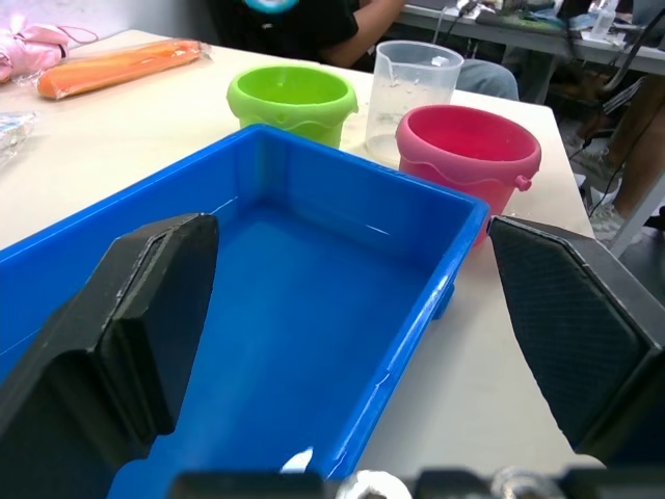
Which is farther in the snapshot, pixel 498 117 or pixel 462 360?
pixel 498 117

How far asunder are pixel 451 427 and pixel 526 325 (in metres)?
0.147

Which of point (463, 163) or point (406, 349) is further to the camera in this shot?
point (463, 163)

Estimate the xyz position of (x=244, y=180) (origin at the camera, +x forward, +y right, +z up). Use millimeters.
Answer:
(315, -69, 54)

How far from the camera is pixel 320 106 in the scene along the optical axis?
0.333 m

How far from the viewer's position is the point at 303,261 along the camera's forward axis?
30.4cm

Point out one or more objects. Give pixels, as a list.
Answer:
- clear measuring cup [415, 85]

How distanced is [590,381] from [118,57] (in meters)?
0.686

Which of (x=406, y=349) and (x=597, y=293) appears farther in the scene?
(x=406, y=349)

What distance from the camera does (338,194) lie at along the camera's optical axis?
302mm

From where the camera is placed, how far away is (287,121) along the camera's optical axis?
0.330 m

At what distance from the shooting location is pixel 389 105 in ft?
1.429

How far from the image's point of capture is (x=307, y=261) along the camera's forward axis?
30.4 centimetres

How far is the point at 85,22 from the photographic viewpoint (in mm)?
696

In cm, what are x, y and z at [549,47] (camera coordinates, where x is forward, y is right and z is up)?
(111.6, 59.5, 56.2)

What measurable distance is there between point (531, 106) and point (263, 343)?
0.608 m

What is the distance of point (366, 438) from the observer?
0.139 meters

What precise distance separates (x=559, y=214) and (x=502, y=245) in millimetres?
359
